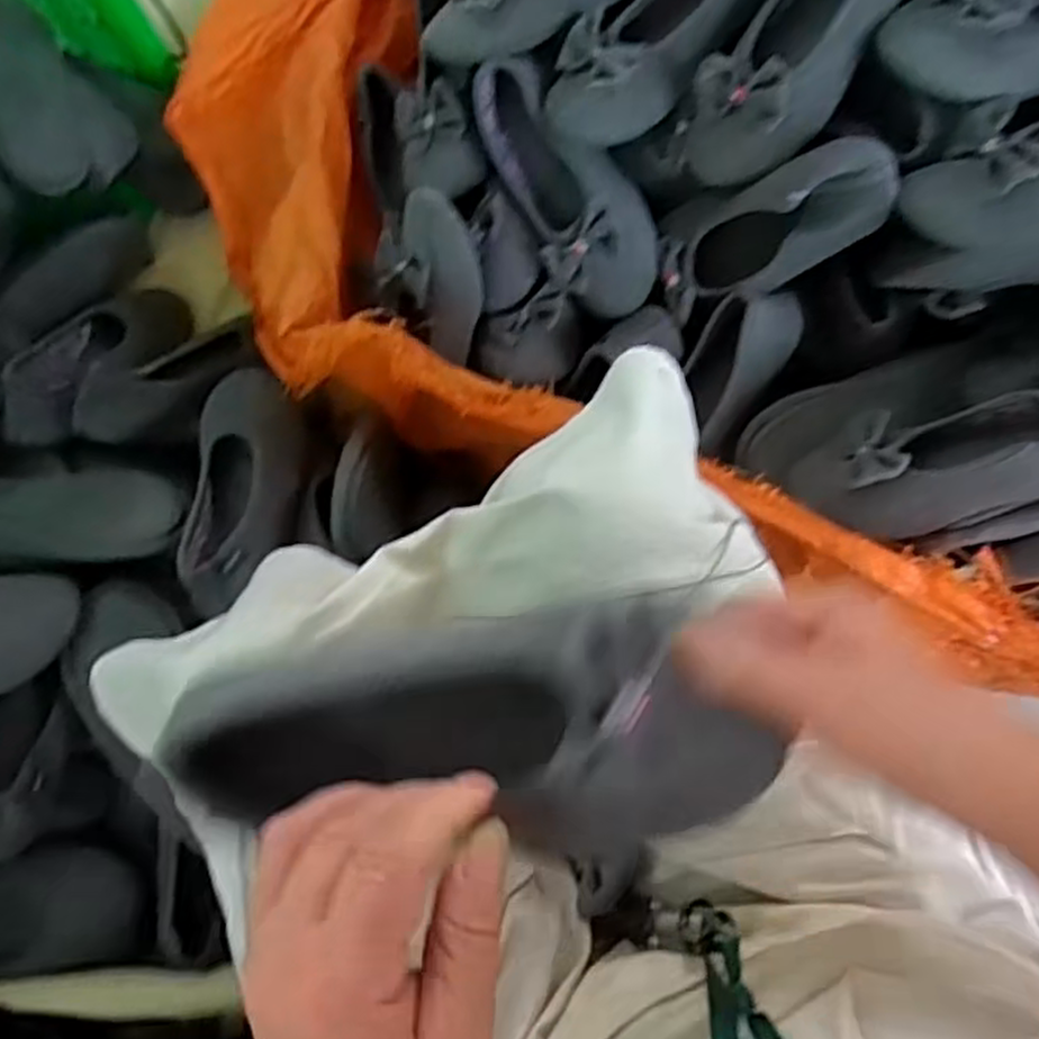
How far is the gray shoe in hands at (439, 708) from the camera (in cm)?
31.4
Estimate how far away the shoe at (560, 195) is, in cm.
72.0
